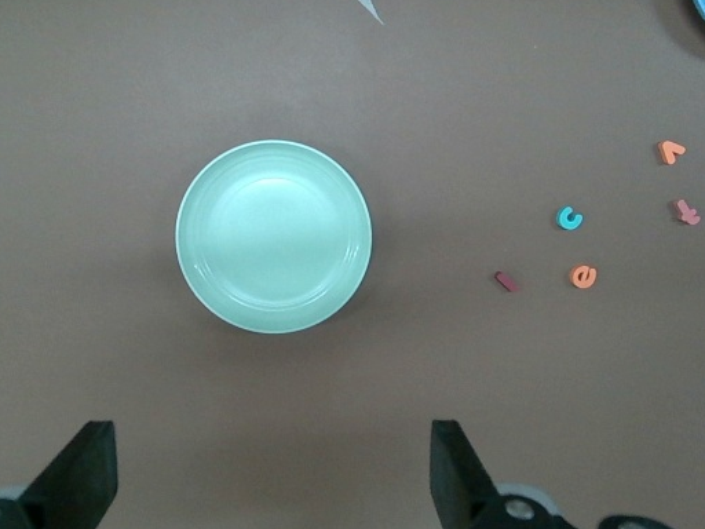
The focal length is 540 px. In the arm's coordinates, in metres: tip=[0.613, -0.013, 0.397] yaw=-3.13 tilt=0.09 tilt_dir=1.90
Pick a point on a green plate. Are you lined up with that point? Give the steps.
Green plate: pixel (271, 225)
Spot straight below the gripper: (287, 224)
Error right in the picture ≈ -0.017 m
Error up in the picture ≈ 0.000 m
Picture right, in the arm's axes = (cos(yaw), sin(yaw)) = (cos(-3.13), sin(-3.13)) = (-1.000, -0.012)
Picture up, in the arm's axes = (-sin(yaw), cos(yaw)) = (0.012, -1.000)
Move = error right × picture right + error up × picture up = -0.017 × (-1.000, -0.012) + 0.000 × (0.012, -1.000) = (0.017, 0.000) m
Goal = tip + move = (0.613, -0.013) + (0.017, 0.000) = (0.630, -0.013) m
Distance to move = √(0.017² + 0.000²) = 0.017 m
Lined up (within 0.02 m)? 0.017 < 0.02, so yes
